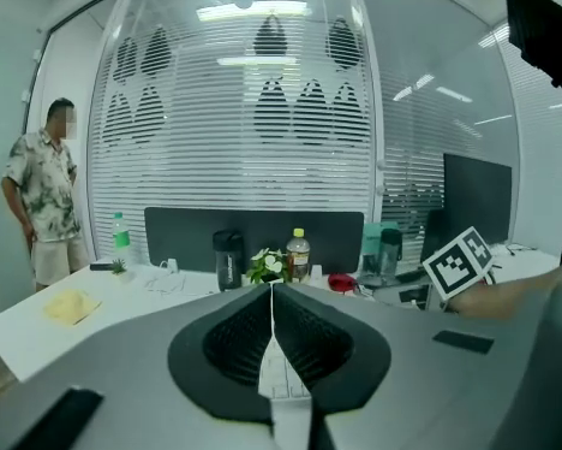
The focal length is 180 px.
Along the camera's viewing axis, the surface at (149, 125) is 21.6 in out.
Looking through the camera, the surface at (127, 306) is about 16.4 in away.
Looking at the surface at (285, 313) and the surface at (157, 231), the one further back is the surface at (157, 231).
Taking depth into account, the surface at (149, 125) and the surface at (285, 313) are 32.3 in apart.
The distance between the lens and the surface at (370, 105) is 22.1 in.
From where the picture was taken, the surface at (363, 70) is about 21.1 in away.
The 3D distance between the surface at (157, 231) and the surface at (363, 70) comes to 39.9 in.
